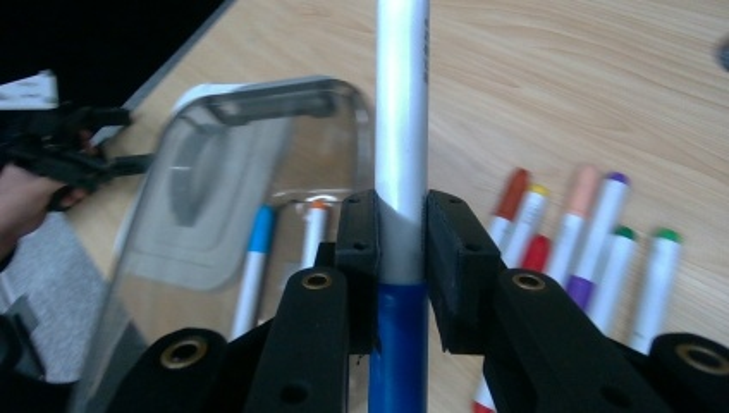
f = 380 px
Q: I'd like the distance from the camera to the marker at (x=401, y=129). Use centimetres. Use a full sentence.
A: Relative to the camera, the marker at (x=401, y=129) sits at a depth of 9.8 centimetres.
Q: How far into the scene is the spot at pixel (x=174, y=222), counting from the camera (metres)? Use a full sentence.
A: From where the picture was taken, the spot at pixel (x=174, y=222) is about 0.400 metres away.
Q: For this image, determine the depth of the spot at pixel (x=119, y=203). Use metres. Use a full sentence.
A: Along the camera's viewing axis, the spot at pixel (x=119, y=203) is 0.449 metres out.
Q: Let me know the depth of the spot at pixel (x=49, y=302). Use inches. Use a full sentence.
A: The camera sees the spot at pixel (x=49, y=302) at a depth of 50.4 inches.
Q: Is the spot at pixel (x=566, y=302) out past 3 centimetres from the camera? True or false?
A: true
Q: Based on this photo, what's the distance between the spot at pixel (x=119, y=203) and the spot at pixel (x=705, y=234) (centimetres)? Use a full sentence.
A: The estimated distance from the spot at pixel (x=705, y=234) to the spot at pixel (x=119, y=203) is 56.8 centimetres.
